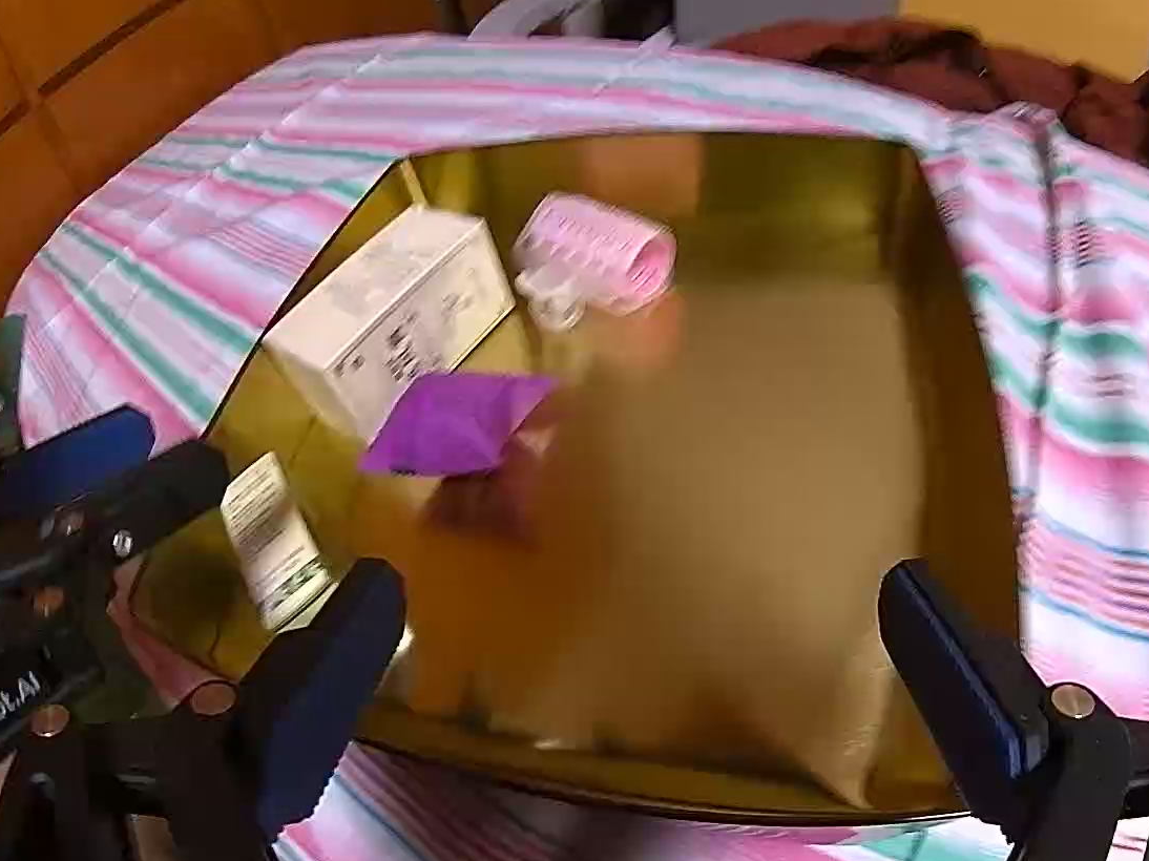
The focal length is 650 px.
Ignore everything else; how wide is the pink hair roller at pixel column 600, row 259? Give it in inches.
The pink hair roller at pixel column 600, row 259: about 2.9 in.
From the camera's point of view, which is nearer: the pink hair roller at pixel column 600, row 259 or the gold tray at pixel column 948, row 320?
It's the gold tray.
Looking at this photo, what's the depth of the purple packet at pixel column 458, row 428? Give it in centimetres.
Roughly 21.4 cm from the viewpoint.
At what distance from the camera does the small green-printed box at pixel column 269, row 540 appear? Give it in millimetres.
It's roughly 195 mm from the lens.
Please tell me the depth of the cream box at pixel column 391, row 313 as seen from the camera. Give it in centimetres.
Close to 23.8 cm.
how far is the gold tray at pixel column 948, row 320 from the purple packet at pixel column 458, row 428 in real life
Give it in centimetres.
18.3 cm or so.
